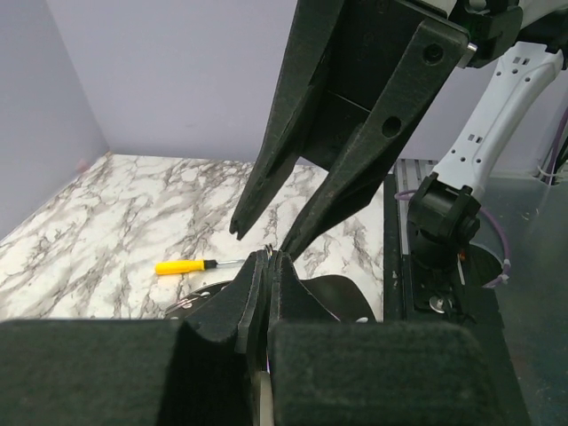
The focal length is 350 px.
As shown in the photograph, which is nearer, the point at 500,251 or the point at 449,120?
the point at 500,251

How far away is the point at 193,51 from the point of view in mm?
727

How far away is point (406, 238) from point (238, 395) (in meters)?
0.576

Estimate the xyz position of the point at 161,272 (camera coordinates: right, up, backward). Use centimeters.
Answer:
(-20.3, -9.0, -55.9)

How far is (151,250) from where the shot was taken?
611 mm

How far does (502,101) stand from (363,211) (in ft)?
0.984

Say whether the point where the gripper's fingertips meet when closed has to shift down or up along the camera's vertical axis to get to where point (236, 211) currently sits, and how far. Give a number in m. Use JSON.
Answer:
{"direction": "up", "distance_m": 0.022}

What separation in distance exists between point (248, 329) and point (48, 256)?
68.5 cm

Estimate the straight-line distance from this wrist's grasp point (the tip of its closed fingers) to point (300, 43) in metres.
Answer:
0.100

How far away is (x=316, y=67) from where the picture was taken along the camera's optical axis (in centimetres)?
15.9

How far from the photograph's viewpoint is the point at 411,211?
481 mm

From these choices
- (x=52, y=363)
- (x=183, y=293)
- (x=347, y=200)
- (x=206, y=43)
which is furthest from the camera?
(x=206, y=43)

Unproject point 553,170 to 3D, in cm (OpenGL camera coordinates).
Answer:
(53.2, 9.3, -68.7)

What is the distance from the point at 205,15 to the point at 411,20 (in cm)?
65.1

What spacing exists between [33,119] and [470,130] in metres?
0.812

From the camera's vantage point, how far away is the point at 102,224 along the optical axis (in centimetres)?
67.6

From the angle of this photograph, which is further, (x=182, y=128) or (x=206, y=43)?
(x=182, y=128)

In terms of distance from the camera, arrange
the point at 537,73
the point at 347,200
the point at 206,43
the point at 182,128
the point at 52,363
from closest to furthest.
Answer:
the point at 52,363 < the point at 347,200 < the point at 537,73 < the point at 206,43 < the point at 182,128

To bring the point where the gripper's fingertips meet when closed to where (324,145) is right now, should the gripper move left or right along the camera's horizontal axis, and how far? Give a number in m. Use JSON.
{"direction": "right", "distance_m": 0.029}

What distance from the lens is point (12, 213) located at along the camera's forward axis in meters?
0.685

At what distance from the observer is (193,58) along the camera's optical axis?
735mm

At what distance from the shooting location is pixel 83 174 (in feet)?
2.722

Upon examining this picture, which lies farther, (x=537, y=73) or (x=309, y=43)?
(x=537, y=73)

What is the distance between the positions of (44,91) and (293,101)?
2.609 ft

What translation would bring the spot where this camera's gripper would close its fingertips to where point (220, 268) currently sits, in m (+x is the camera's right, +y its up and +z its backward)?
(-0.102, -0.065, -0.420)

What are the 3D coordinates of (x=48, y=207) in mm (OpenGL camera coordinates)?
(-508, 21, -733)

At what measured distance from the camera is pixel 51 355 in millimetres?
32
